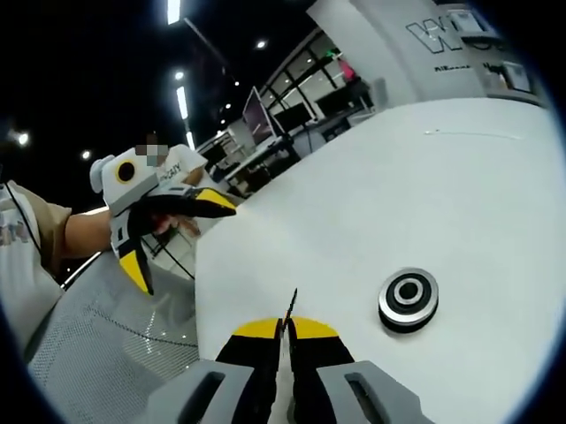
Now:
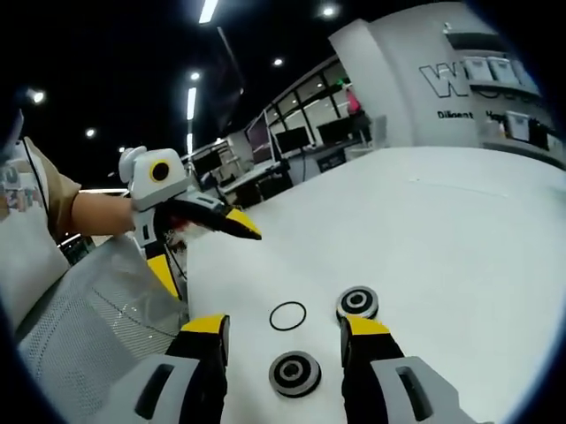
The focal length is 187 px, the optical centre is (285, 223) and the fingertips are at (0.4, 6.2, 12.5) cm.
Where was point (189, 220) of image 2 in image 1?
[168, 214]
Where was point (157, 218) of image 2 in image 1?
[133, 219]
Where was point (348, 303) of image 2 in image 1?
[397, 297]
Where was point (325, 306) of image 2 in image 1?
[360, 302]
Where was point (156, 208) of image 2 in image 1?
[130, 209]
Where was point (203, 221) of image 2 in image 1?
[180, 211]
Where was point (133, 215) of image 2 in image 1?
[110, 221]
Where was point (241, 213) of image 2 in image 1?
[214, 192]
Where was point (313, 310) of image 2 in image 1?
[344, 309]
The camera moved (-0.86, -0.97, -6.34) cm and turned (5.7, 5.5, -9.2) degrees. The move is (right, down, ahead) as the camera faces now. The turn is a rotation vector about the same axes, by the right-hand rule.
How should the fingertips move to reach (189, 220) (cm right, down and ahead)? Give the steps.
In image 1: (168, 214)
Lens distortion: too large to triangulate
Estimated depth ≈ 21.8 cm
Right of the camera ≈ -12.4 cm
Down from the camera ≈ -0.5 cm
From the fingertips = (right, down, depth) - fingertips = (-12.4, -0.5, 21.8) - (0.4, 6.2, 12.5) = (-12.8, -6.7, 9.3) cm
Would the fingertips close on that exact spot? no
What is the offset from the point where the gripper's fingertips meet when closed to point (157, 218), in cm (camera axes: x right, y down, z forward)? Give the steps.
In image 1: (133, 219)
Lens distortion: too large to triangulate
Estimated depth ≈ 19.8 cm
Right of the camera ≈ -16.3 cm
Down from the camera ≈ -0.7 cm
From the fingertips = (right, down, depth) - fingertips = (-16.3, -0.7, 19.8) - (0.4, 6.2, 12.5) = (-16.7, -6.9, 7.3) cm
Would the fingertips close on that exact spot? no
